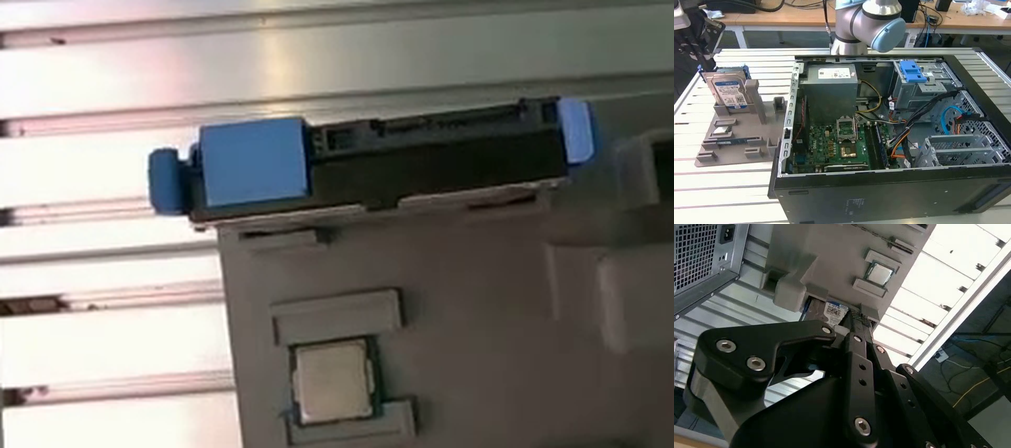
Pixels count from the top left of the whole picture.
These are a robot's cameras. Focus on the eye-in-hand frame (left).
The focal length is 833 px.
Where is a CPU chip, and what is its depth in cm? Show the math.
Location: (327, 382)
Edge pixels: (294, 387), (373, 377)
Span in the image = sqrt((373 - 294)^2 + (387 - 377)^2) = 80 px
True span ≈ 3.4 cm
Distance = focal length * true span / span in the image = 833 * 3.4 / 80 = 35.4 cm
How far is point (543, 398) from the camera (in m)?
0.363
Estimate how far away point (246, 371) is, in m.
0.360
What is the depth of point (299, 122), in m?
0.214
